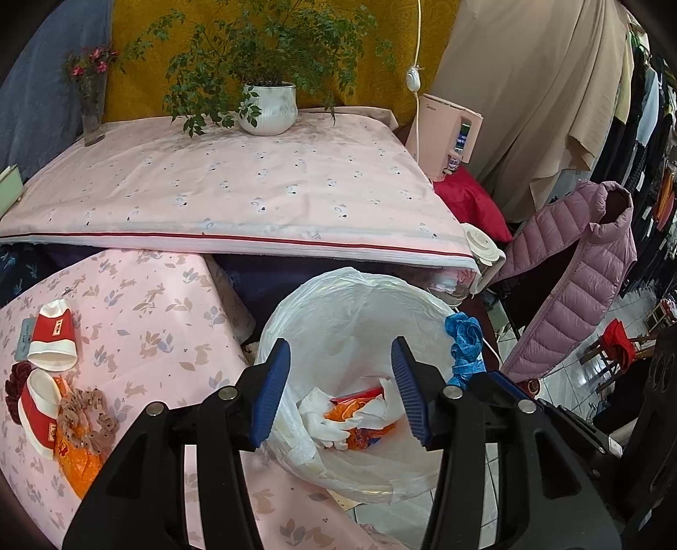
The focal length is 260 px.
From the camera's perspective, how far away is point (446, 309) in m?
0.303

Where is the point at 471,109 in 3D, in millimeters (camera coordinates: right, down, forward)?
(462, -579, 693)

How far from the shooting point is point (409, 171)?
1.817ft

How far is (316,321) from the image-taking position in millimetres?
325

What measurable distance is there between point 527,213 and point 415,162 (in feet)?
1.914

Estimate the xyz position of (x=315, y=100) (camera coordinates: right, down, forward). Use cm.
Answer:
(-8.2, -58.8, 74.0)

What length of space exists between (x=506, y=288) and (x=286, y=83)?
0.905 meters

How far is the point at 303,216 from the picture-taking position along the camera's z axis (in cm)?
35.9

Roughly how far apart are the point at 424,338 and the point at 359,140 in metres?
0.562

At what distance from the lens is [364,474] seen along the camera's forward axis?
6.97 inches

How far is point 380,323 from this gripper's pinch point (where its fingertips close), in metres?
0.243

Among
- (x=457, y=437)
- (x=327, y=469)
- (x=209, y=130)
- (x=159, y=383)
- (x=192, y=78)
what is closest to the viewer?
(x=457, y=437)

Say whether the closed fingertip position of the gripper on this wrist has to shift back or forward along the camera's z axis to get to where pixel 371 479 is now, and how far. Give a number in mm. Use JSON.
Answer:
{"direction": "forward", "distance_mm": 38}

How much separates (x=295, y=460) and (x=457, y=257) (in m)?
0.341

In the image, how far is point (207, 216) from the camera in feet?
1.055

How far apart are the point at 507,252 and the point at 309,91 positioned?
0.749 metres

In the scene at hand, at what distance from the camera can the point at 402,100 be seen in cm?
69.7

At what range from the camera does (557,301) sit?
0.508 metres

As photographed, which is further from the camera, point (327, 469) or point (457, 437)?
point (327, 469)

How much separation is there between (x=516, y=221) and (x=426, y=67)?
0.679m

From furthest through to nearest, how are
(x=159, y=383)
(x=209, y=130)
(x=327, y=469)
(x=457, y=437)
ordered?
(x=209, y=130) > (x=159, y=383) > (x=327, y=469) > (x=457, y=437)

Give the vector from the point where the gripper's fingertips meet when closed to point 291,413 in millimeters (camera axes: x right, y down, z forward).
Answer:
(-40, 83, 66)

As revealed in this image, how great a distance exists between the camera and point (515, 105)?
0.626 meters

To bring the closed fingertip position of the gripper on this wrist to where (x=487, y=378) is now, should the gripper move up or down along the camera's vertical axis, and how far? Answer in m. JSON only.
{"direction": "down", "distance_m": 0.030}

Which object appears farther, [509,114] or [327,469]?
[509,114]

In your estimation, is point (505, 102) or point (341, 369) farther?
point (505, 102)

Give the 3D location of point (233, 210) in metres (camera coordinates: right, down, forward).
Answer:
(-0.151, -0.091, 0.343)
